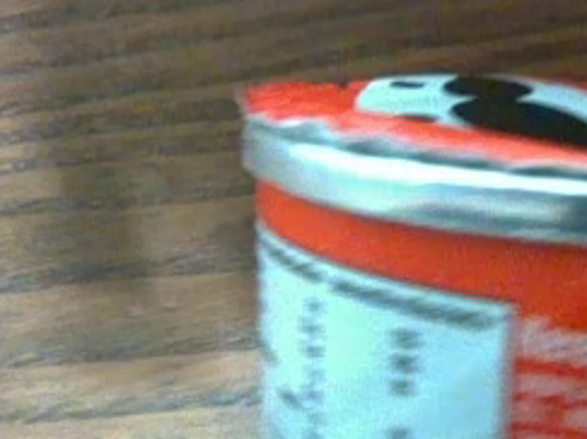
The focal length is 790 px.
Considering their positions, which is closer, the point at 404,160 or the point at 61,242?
the point at 404,160

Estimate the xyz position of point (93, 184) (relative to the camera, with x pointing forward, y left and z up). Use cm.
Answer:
(12.7, 2.8, 0.5)

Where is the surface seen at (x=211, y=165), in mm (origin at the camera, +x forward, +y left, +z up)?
(122, 11, 8)

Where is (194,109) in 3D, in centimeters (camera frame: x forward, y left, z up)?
(12.1, 1.3, 1.6)

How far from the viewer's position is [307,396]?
6.7 centimetres

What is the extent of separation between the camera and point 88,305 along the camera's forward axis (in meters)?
0.131

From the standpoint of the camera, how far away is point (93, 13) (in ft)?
0.397

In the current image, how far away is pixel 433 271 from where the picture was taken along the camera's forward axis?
5.6cm

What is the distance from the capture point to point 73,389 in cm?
13.5

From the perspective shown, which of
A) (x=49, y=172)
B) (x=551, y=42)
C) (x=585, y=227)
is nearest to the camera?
(x=585, y=227)

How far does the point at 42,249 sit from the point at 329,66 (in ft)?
0.171

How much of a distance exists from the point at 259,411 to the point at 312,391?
2.55 inches

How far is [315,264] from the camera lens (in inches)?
2.51

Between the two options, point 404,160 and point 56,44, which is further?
point 56,44

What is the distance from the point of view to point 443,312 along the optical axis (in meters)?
0.056

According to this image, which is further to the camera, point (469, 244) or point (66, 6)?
point (66, 6)

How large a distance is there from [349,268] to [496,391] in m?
0.015

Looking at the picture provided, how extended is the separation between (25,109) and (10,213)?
1.6cm

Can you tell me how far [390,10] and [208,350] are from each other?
0.059 meters

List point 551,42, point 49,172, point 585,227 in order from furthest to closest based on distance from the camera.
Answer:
point 49,172 > point 551,42 > point 585,227

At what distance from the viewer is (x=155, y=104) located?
12.2 centimetres

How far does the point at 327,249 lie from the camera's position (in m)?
0.062
